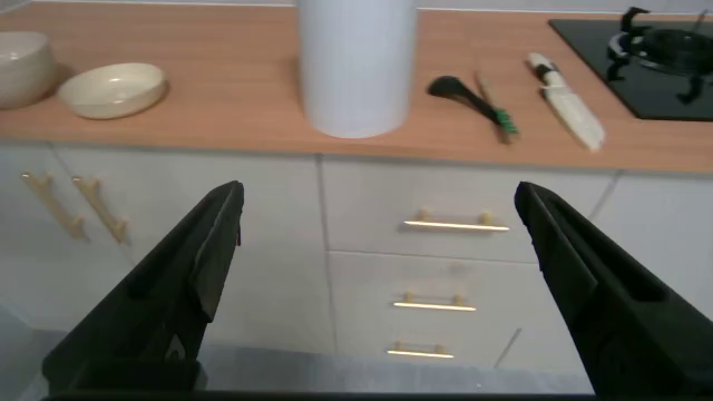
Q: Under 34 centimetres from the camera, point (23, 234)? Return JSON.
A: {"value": false}
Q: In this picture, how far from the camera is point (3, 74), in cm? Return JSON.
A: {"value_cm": 45.9}
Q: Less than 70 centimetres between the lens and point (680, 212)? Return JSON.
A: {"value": true}
